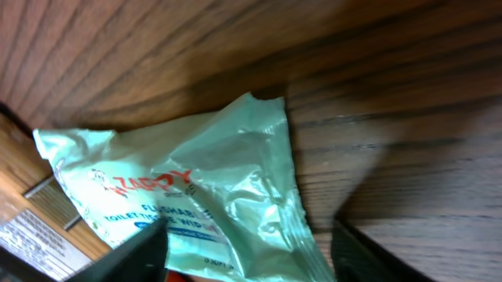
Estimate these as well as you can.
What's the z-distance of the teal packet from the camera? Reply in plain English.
Maybe 7.7 cm.
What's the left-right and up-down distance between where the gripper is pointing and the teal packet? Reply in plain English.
It needs 1.5 cm to the left and 3.1 cm up.
